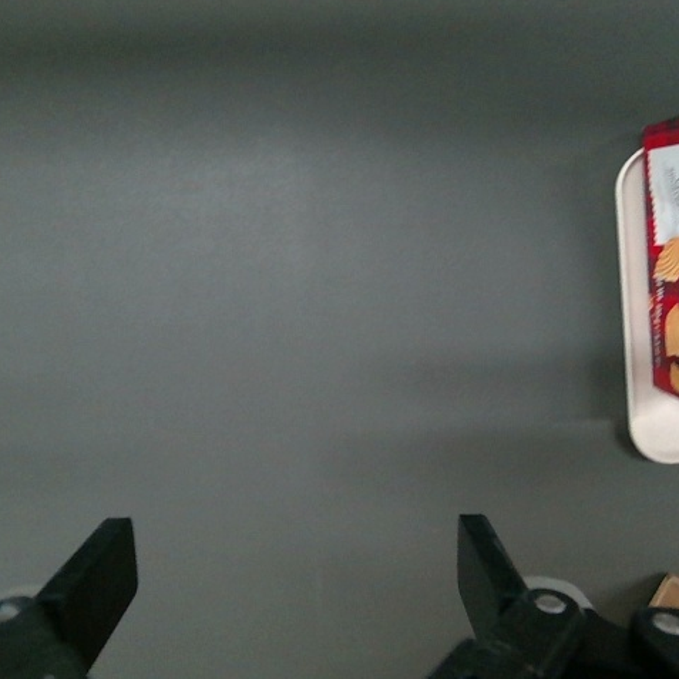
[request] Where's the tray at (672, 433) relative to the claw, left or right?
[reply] right
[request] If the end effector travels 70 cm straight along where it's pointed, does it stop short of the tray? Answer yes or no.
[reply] no
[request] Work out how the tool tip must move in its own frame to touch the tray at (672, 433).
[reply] 30.6 cm to the right, then 7.5 cm down, then 29.9 cm forward
